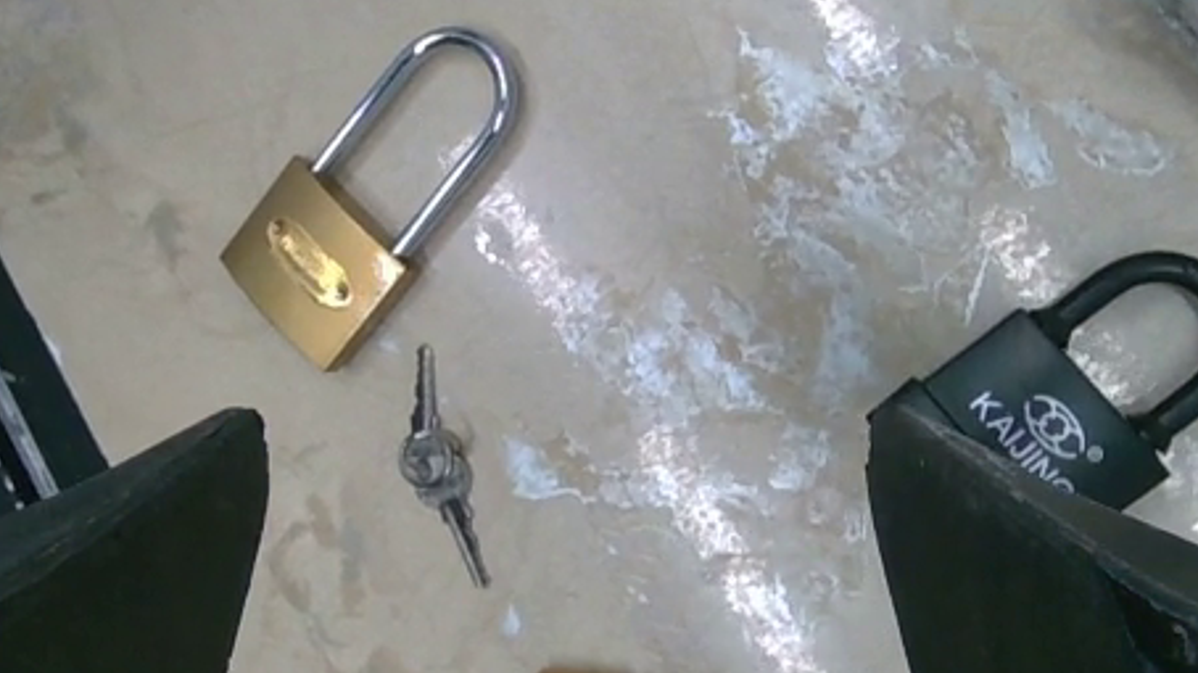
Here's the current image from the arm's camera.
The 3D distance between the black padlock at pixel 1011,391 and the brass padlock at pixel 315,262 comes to 8 inches.
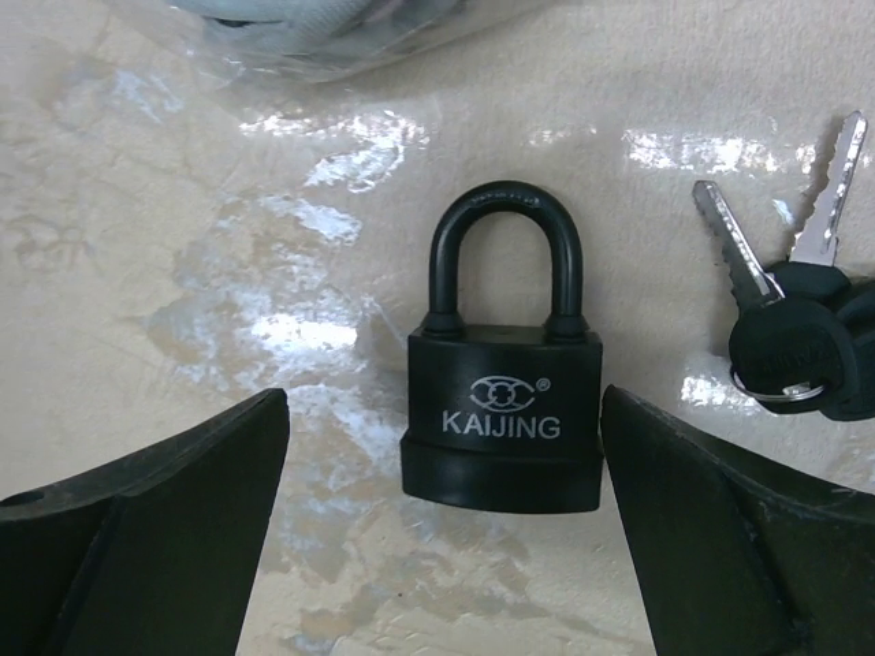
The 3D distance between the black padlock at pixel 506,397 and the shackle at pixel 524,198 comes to 2 inches.
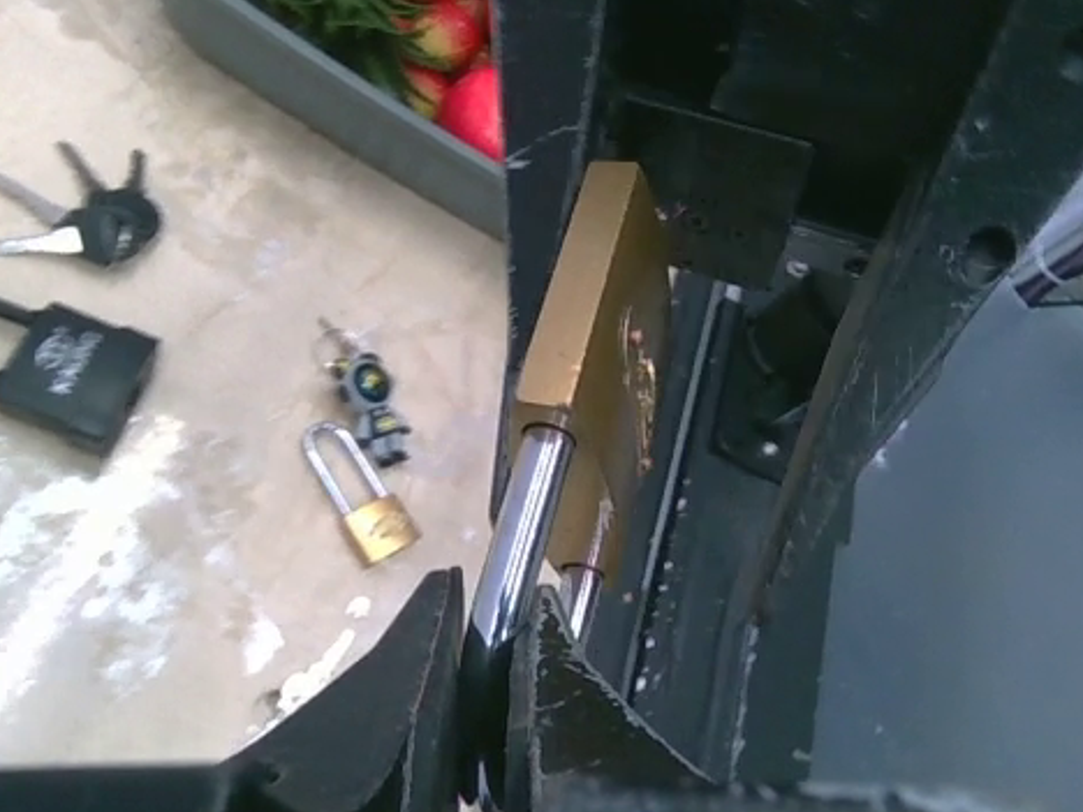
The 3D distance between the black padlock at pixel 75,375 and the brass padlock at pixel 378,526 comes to 6 inches.
